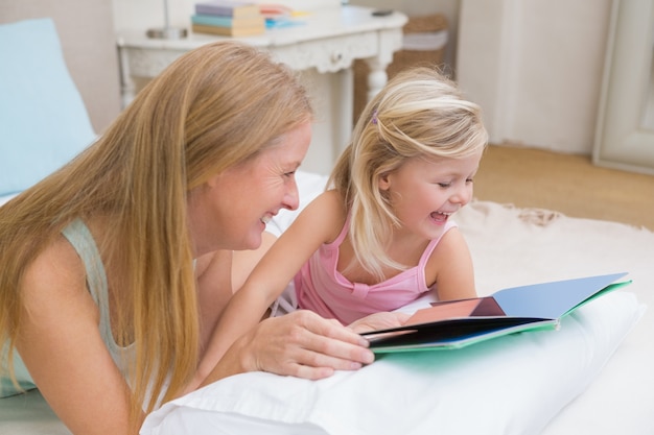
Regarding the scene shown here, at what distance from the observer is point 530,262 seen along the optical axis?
1645mm

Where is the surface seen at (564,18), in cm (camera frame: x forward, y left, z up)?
(391, -114, 96)

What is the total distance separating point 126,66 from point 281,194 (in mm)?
1629

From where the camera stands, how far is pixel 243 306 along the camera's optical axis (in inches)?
47.7

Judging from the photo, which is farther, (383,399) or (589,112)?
(589,112)

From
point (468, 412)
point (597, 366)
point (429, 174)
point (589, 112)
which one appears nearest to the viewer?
point (468, 412)

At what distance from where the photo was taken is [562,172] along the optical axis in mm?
3807

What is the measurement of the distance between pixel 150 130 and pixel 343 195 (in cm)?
50

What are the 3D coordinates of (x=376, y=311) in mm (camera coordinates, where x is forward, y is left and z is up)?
(1398, -85, -162)

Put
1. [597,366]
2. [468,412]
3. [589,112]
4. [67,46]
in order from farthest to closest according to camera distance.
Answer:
[589,112] > [67,46] > [597,366] > [468,412]

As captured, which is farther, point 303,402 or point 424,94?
point 424,94

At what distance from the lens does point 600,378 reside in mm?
1113

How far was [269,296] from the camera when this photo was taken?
4.09 ft

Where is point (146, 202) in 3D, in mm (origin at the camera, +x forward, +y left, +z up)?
(944, 210, 17)

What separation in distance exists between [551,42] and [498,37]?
10.0 inches

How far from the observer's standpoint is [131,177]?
37.6 inches

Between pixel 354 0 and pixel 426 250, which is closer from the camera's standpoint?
pixel 426 250

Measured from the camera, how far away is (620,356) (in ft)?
3.84

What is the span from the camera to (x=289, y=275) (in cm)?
128

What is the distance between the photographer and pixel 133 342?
111 centimetres

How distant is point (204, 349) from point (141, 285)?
0.89 ft

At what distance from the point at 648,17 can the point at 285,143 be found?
9.76 ft

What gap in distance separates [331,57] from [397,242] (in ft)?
4.94
